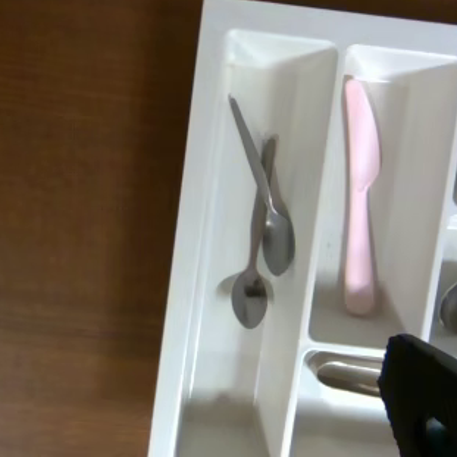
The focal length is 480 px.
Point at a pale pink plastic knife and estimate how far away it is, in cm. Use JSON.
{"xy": [362, 127], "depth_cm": 35.1}
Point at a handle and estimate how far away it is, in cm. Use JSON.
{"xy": [359, 268], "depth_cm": 35.7}
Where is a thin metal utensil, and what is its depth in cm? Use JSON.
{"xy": [249, 290], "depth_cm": 34.9}
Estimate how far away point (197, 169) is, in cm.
31.3
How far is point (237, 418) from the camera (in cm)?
37.1
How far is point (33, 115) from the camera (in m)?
0.361
